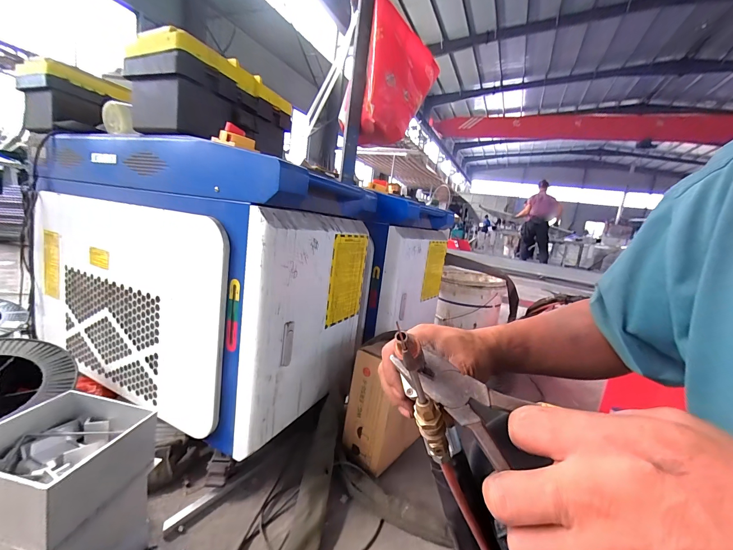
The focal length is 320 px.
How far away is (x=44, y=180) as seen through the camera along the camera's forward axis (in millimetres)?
829

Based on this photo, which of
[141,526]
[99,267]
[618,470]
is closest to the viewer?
[618,470]

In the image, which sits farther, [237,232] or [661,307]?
[237,232]

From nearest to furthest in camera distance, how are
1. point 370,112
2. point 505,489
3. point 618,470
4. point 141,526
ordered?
point 618,470, point 505,489, point 141,526, point 370,112

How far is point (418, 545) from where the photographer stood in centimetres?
57.9

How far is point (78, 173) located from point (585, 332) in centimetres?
107.7

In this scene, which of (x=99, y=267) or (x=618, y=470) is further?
(x=99, y=267)

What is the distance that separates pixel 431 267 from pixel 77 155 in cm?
110.1

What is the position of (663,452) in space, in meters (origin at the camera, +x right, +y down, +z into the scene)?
(0.139, 0.083, 0.148)

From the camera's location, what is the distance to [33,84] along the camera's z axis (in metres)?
0.77

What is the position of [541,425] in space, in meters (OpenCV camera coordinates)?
(0.101, 0.087, 0.183)

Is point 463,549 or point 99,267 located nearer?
point 463,549

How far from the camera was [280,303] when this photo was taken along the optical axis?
0.59 m

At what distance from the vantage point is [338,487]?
653 millimetres

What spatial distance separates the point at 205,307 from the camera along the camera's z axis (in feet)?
2.00

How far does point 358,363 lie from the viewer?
743 mm

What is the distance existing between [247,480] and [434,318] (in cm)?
97.4

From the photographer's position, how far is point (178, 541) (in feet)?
1.75

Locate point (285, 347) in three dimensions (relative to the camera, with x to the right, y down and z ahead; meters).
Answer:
(-0.159, 0.144, 0.626)

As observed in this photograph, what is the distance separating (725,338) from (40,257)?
1.33 m

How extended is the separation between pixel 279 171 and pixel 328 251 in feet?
0.72

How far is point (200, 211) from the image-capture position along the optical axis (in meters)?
0.60

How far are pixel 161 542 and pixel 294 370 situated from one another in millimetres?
341
